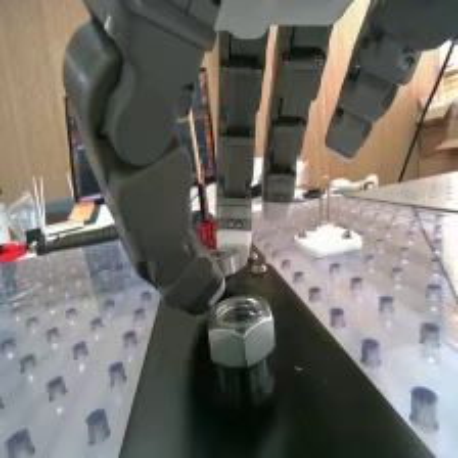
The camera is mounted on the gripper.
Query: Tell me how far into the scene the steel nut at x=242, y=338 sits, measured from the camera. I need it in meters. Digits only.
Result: 0.074
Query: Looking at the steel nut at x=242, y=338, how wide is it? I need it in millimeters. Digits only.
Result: 18
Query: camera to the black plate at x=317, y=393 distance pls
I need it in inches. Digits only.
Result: 3.1
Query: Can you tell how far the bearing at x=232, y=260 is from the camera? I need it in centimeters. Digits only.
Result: 14.5
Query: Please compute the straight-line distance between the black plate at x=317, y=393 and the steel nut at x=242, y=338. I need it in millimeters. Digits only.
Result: 25
